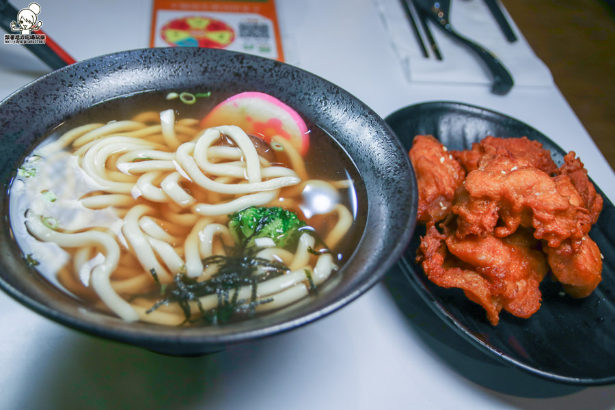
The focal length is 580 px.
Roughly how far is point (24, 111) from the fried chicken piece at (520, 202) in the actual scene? 0.262m
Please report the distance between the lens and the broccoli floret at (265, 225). 0.291m
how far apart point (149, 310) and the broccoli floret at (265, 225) 0.070m
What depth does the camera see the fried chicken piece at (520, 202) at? 0.315m
